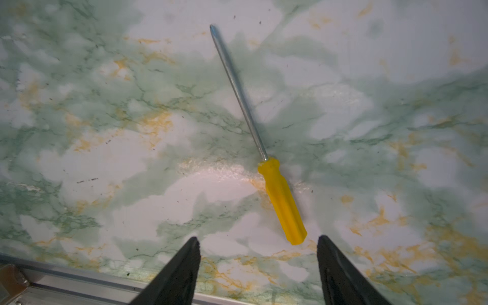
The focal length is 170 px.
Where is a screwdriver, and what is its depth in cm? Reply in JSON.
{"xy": [278, 191], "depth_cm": 12.8}
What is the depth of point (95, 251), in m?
0.19
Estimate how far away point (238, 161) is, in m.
0.14
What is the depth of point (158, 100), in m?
0.14
